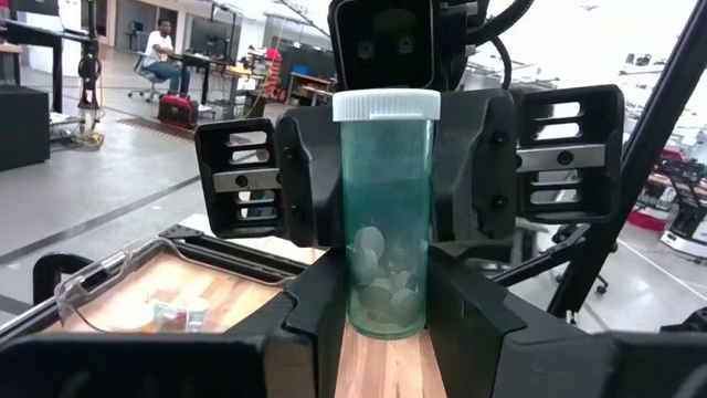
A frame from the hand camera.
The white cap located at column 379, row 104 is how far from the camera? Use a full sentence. In camera coordinates, the white cap located at column 379, row 104 has a depth of 3.3 inches.
